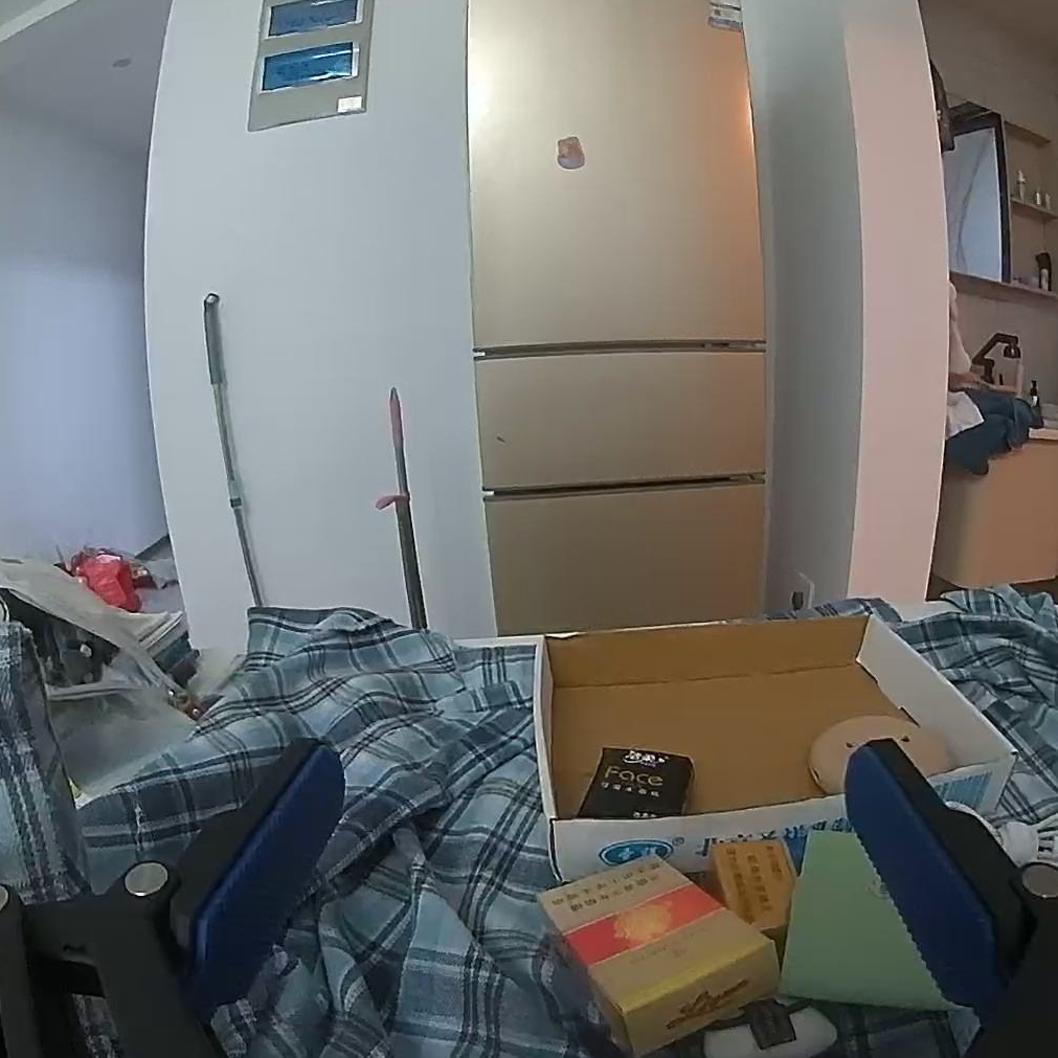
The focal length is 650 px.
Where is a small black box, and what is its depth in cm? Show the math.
Location: (633, 782)
Endpoints: (590, 783), (690, 783)
Apparent span = 690 − 590 = 100 px
Actual span ≈ 4.9 cm
Distance = focal length × actual span / apparent span = 650 × 4.9 / 100 = 31.9 cm
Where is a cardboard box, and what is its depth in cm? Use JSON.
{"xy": [668, 957], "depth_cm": 18.1}
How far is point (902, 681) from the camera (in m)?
0.388
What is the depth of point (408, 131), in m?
1.301
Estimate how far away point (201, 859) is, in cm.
6.6
